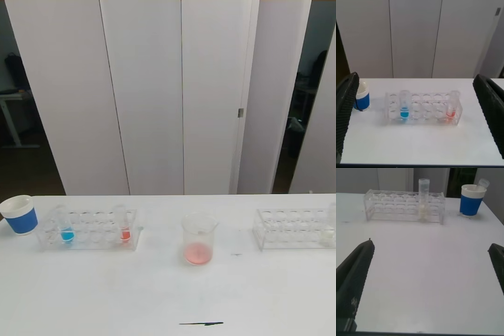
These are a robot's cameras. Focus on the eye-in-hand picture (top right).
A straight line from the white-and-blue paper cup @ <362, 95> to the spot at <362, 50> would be 34.6 inches long.
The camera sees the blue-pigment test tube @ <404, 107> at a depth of 18.2 inches.
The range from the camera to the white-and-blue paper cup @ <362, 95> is 18.3 inches.
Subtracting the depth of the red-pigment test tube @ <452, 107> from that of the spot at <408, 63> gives 38.8 inches.
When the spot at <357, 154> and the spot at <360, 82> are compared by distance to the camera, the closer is the spot at <357, 154>.
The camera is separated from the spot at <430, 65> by 58.8 inches.
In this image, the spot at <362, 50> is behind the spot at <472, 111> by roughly 26.4 inches.
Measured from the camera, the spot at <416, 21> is 47.2 inches away.
